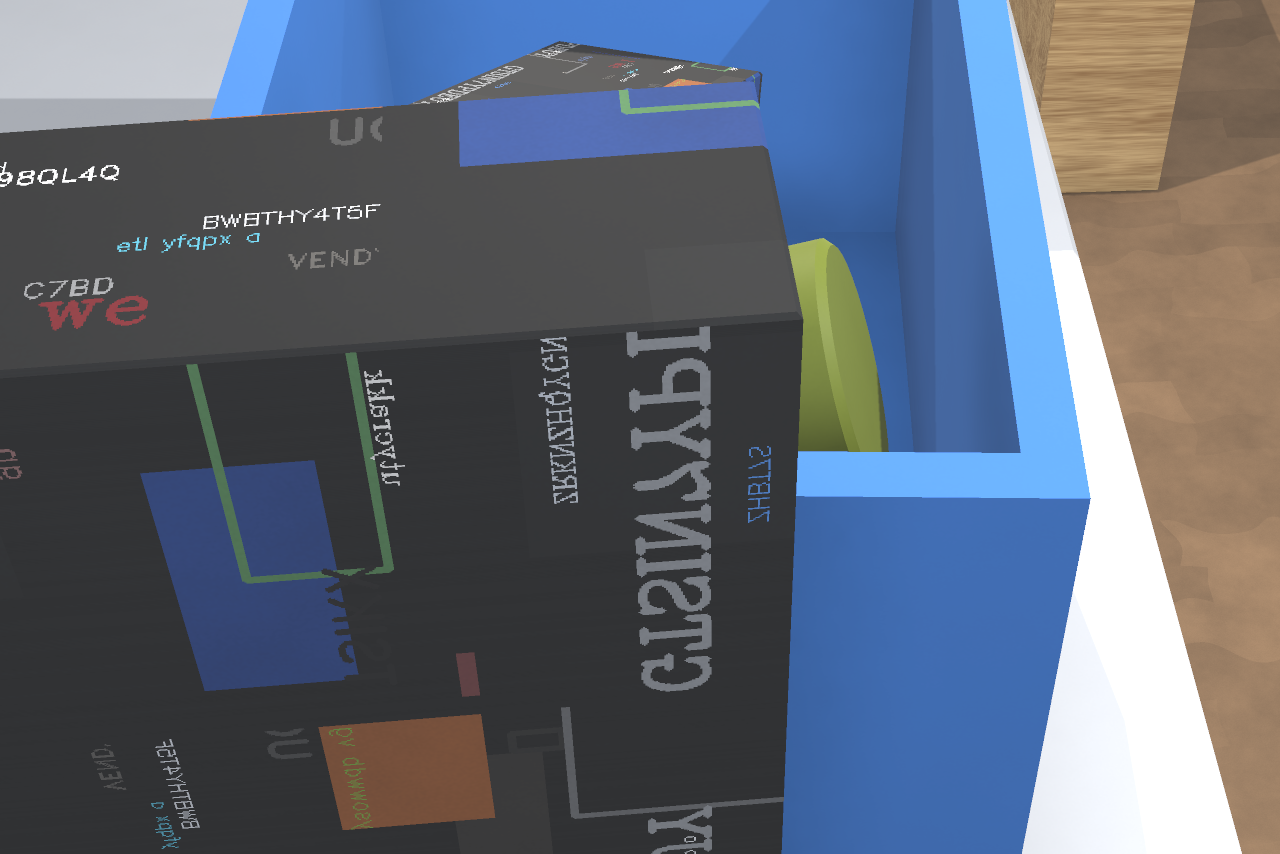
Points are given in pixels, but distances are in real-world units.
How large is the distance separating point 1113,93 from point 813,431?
1.55 metres

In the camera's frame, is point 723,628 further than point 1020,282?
No

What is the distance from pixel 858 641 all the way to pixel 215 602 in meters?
0.17

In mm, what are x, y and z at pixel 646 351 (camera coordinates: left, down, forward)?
(-1, -10, 270)

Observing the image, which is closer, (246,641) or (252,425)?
(252,425)

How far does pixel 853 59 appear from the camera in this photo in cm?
66.0

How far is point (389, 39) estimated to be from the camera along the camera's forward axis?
2.170ft

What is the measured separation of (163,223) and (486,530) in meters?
0.07

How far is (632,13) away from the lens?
65.1cm

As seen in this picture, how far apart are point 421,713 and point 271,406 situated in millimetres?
72

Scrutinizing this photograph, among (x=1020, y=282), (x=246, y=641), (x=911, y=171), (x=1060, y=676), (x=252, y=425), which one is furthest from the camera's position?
(x=911, y=171)

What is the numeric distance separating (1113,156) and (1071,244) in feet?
4.20

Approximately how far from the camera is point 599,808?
34.5cm

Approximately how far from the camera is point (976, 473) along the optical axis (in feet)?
1.30

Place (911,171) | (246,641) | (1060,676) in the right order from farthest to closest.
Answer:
(911,171) > (1060,676) > (246,641)

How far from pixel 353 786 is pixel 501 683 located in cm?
3.7

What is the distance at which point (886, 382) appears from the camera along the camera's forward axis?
656mm

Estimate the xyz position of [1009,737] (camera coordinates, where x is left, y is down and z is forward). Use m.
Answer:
(-0.083, 0.070, 0.445)

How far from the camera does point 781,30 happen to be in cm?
65.3

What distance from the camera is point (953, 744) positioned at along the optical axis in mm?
448

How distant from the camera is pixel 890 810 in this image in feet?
1.53

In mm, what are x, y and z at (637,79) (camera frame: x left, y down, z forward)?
(1, -98, 559)

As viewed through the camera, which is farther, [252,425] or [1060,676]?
[1060,676]
